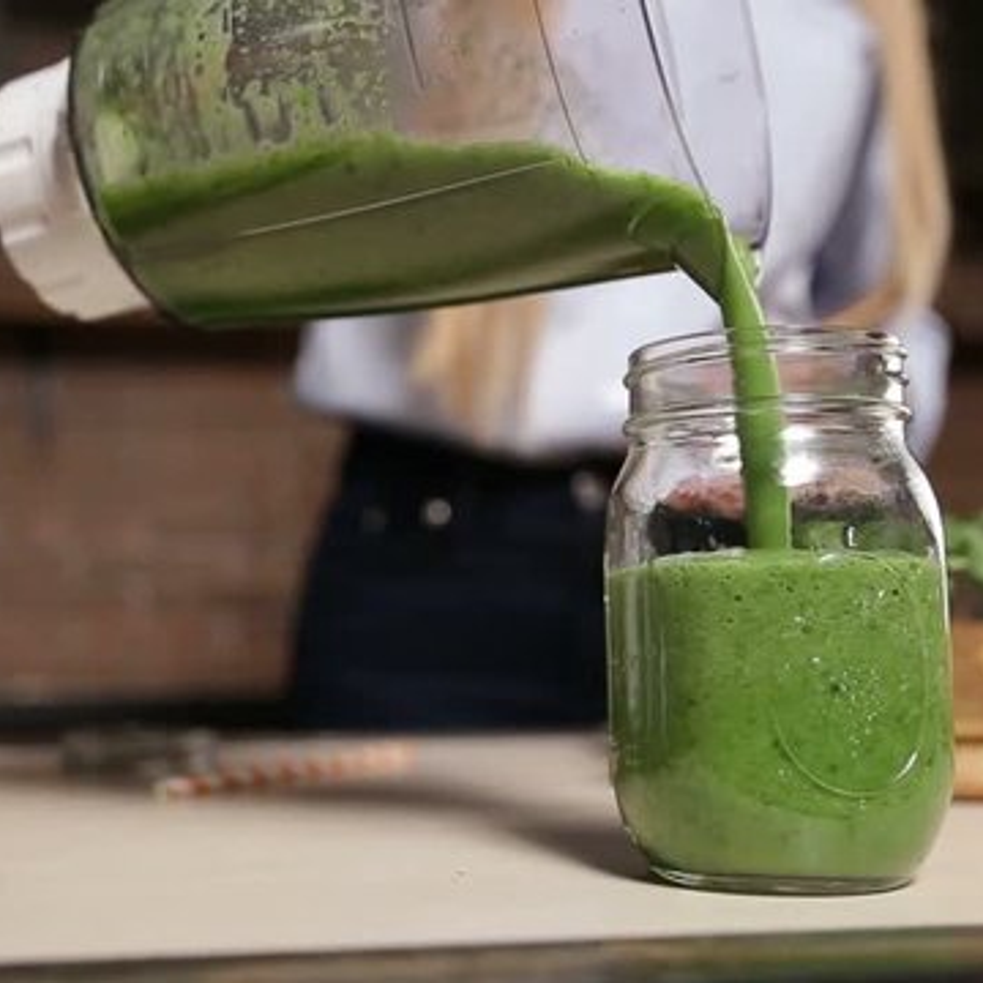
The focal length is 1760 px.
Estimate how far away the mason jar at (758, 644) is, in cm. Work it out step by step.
Opposite edges: (779, 326), (779, 892)
Physical size: about 16.8 cm
Size in pixels = 892 - 326 = 566 px
Depth = focal length * physical size / size in pixels = 1760 * 16.8 / 566 = 52.2 cm
